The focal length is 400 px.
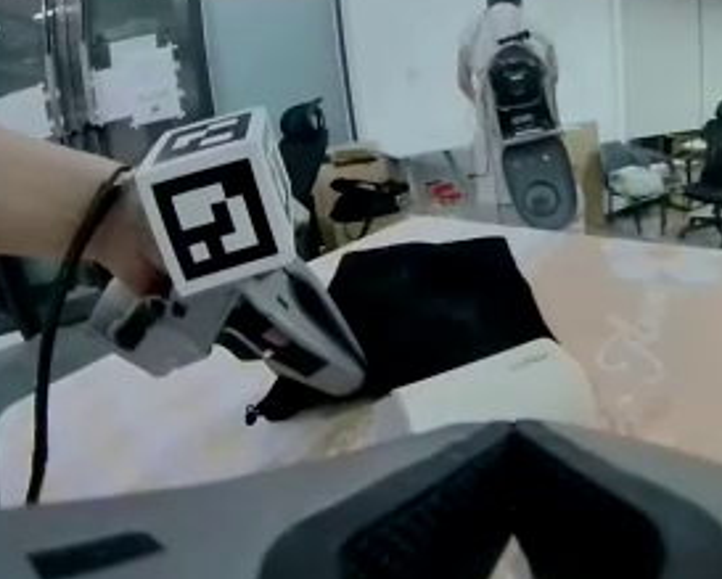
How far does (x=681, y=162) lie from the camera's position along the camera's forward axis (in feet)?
9.72

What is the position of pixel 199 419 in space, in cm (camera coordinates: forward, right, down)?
(36.3, -14.2, 11.1)

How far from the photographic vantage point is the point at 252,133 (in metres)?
0.20

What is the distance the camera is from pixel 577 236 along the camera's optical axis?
52.2 cm

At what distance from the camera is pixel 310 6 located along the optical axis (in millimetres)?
2396

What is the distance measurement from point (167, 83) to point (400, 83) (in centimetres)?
148.7

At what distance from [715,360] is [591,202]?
3.19 metres

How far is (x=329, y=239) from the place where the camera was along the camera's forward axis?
2.11m

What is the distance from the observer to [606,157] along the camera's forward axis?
276.3 centimetres

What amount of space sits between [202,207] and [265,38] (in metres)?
2.79

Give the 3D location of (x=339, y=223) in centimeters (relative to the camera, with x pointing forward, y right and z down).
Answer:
(195.4, -10.6, -30.9)

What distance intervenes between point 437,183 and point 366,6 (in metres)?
1.23

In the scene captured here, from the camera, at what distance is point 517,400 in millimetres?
201

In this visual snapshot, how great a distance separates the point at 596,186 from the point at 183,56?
10.537 feet

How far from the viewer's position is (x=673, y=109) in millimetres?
3046

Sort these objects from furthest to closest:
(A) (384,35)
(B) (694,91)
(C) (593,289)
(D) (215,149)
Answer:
(B) (694,91) > (A) (384,35) > (C) (593,289) > (D) (215,149)

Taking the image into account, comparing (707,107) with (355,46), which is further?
(707,107)

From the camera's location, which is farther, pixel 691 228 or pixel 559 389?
pixel 691 228

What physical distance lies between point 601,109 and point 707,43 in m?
2.19

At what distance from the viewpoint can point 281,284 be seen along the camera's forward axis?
269mm

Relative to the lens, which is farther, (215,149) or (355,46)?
(355,46)

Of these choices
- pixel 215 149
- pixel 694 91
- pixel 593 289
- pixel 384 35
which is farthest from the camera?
pixel 694 91

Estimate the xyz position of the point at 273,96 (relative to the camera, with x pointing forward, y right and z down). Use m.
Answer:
(2.590, -0.640, -1.238)
